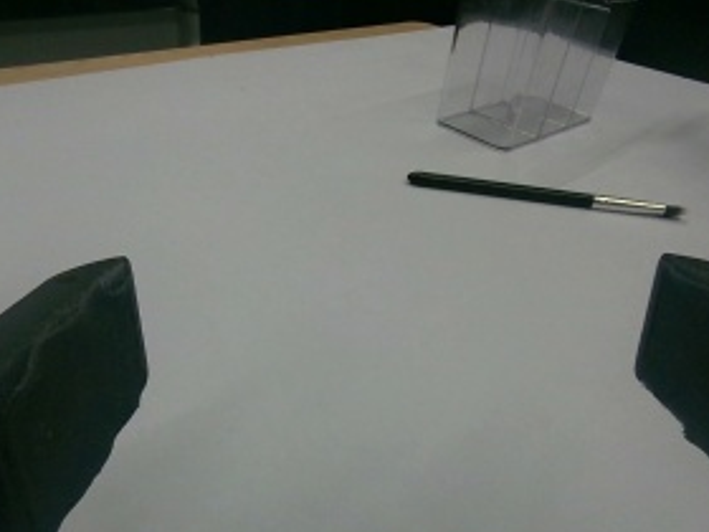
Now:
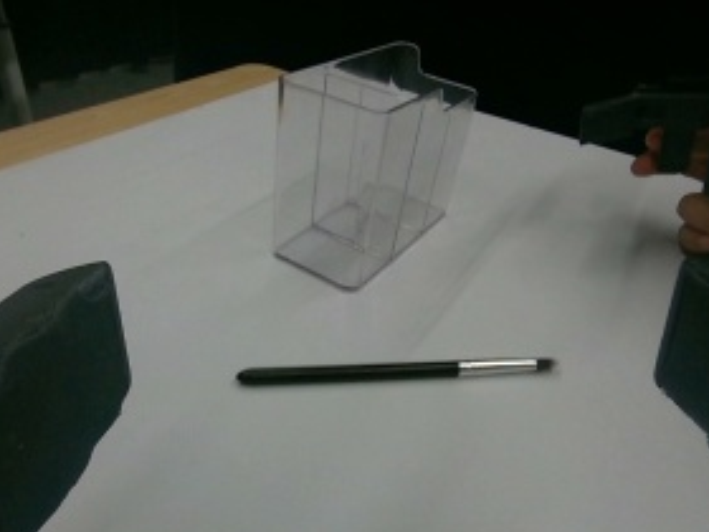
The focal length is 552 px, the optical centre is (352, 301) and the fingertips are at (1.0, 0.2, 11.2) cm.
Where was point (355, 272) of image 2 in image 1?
[508, 139]
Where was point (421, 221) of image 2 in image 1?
[566, 120]
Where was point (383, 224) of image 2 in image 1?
[531, 117]
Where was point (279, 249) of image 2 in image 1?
[443, 120]
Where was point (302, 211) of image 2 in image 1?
[464, 101]
